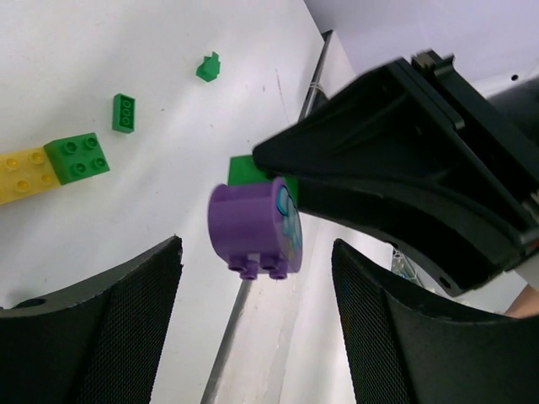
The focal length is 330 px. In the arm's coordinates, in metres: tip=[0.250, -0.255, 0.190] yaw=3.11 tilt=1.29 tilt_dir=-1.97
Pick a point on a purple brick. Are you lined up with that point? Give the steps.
Purple brick: at (253, 227)
Spot straight below the gripper: (255, 243)
Gap right in the picture ≈ -0.005 m
Gap up in the picture ≈ 0.006 m
Picture right, in the arm's axes = (cos(yaw), sin(yaw)) = (cos(3.11), sin(3.11)) = (-1.000, 0.032)
Picture up, in the arm's axes = (-sin(yaw), cos(yaw)) = (-0.032, -1.000)
Move = gap right * picture right + gap up * picture up = -0.005 * (-1.000, 0.032) + 0.006 * (-0.032, -1.000) = (0.005, -0.006) m
Target = tip + move = (0.250, -0.255) + (0.005, -0.006) = (0.255, -0.261) m
Distance to move = sqrt(0.005^2 + (-0.006)^2) = 0.008 m
Lined up (within 0.02 m)? 0.008 < 0.02, so yes
